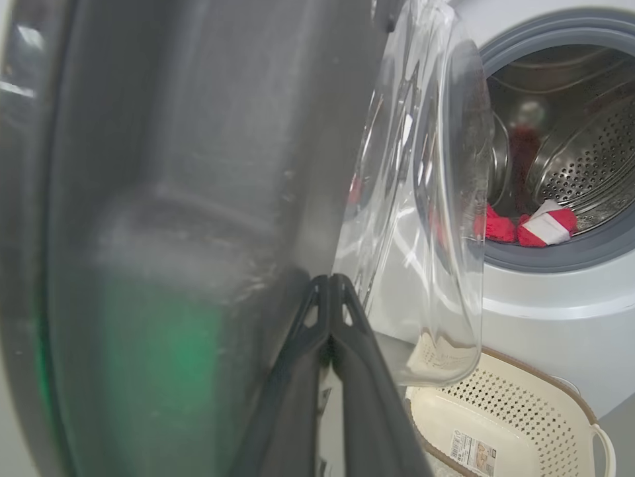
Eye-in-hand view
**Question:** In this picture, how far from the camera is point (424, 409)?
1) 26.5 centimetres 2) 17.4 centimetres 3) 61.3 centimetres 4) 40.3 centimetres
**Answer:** 3) 61.3 centimetres

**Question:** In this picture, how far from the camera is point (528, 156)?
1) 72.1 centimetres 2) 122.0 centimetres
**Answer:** 1) 72.1 centimetres

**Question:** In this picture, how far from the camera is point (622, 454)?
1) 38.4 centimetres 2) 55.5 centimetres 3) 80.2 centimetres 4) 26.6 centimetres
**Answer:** 2) 55.5 centimetres

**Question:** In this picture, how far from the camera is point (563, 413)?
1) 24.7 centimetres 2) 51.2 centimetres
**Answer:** 2) 51.2 centimetres

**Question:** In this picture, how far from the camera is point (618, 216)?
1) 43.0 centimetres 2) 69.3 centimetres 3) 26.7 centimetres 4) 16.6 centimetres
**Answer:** 1) 43.0 centimetres

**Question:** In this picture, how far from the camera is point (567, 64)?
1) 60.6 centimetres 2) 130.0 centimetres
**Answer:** 1) 60.6 centimetres

